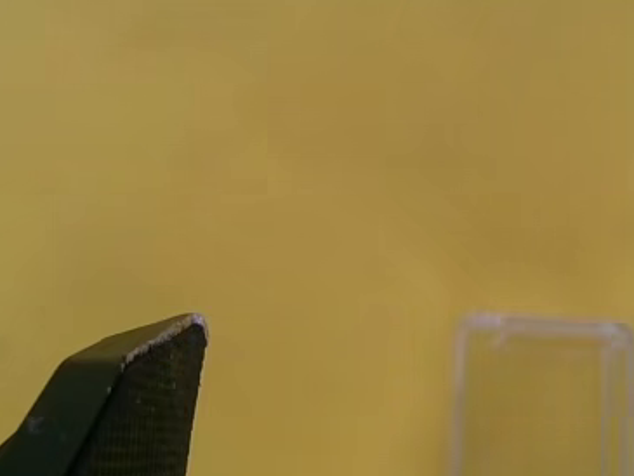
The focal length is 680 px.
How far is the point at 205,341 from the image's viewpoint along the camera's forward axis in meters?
0.11

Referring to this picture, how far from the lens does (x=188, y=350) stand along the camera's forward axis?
99 mm

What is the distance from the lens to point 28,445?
0.214 feet

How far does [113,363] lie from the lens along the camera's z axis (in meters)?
0.07

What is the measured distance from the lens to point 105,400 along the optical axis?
7.0 cm
